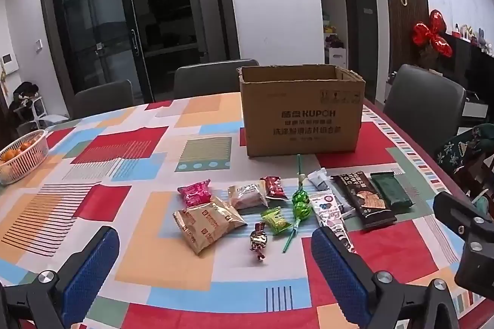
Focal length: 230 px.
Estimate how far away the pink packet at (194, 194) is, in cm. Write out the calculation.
Real span ≈ 4.2 cm
Edges: (182, 198), (209, 190)
Span in pixels = √((209 − 182)² + (198 − 190)²) = 28 px
Distance = focal length × real span / span in pixels = 230 × 4.2 / 28 = 34.5 cm
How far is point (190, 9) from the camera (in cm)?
163.5
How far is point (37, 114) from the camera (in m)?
1.678
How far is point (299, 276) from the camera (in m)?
0.230
